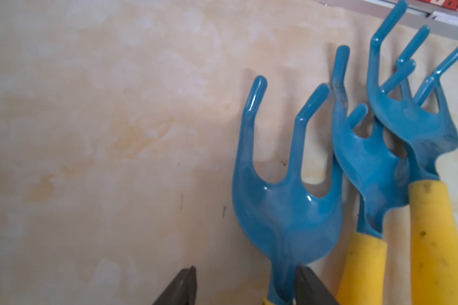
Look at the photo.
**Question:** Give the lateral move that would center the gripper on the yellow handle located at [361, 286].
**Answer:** Right 59 mm.

